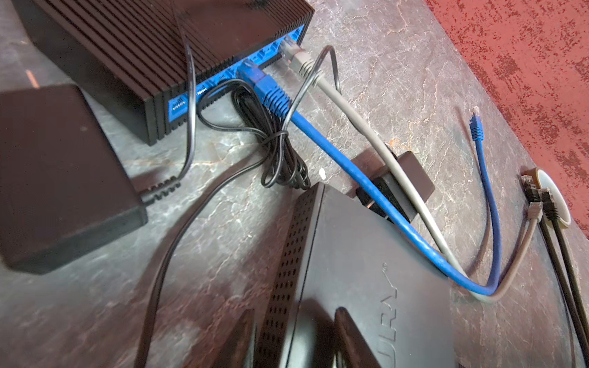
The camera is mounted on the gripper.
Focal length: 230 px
I need to know: is the surface at (150,32) nearer the camera than the surface at (507,102) is?

Yes

Depth of the surface at (508,295) from the viewer? No need to be exact.

219 mm

delta depth the surface at (567,141) vs the surface at (452,274)? No need to be exact.

284 mm

